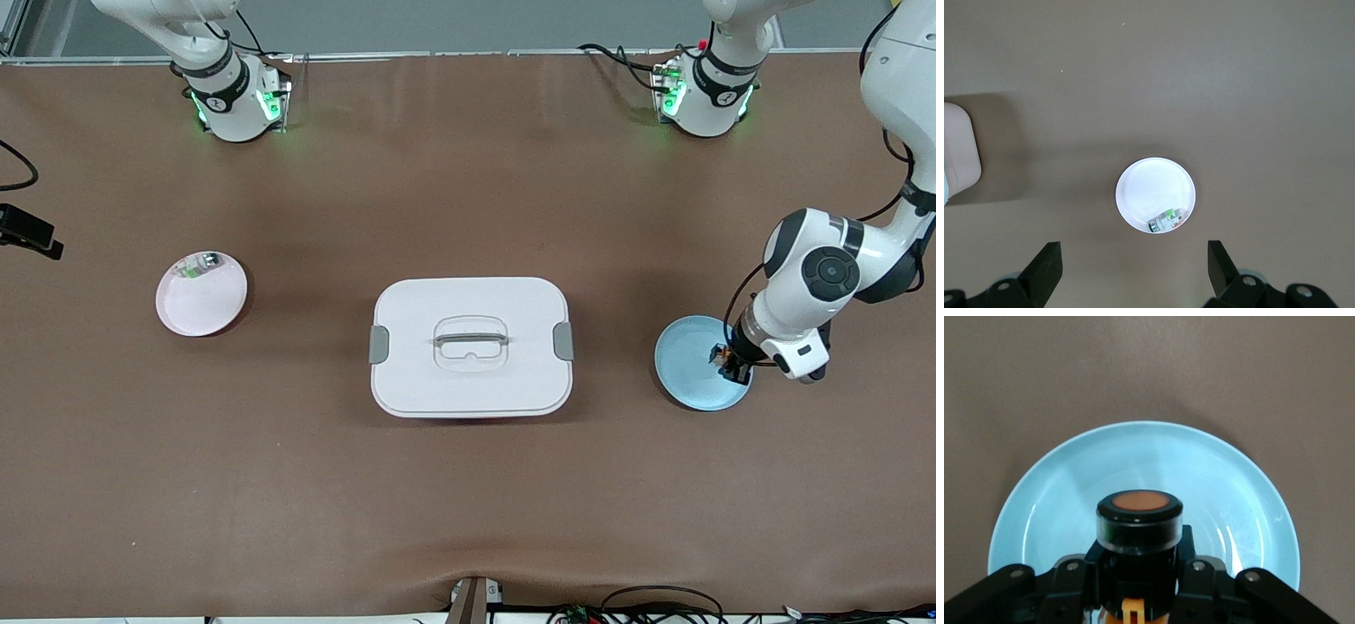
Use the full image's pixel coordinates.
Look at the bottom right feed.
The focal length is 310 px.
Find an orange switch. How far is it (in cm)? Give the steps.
Pixel: (1139, 526)
Endpoints: (1096, 523), (1182, 523)
Apparent size = 1182 - 1096 = 86 px
Physical size ≈ 3.4 cm
Distance = focal length × physical size / apparent size = 310 × 3.4 / 86 = 12.3 cm
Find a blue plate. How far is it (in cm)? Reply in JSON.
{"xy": [1050, 481], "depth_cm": 18.6}
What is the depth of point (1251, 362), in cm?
19.3
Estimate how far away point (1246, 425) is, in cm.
19.7
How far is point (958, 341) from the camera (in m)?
0.185
